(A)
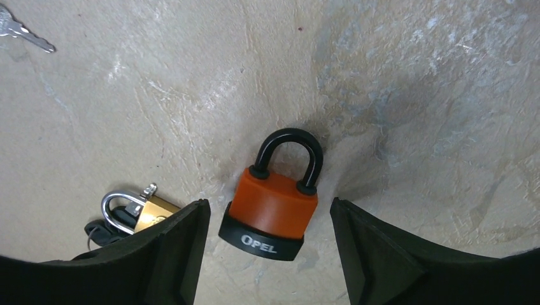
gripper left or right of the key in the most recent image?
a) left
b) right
b) right
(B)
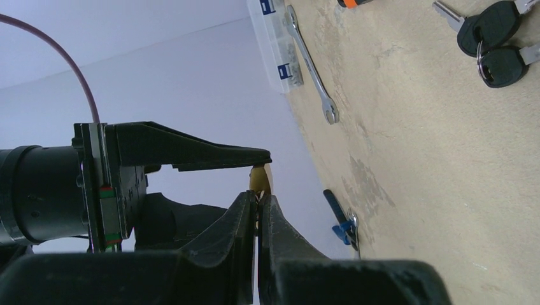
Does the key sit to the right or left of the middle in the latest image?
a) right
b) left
a) right
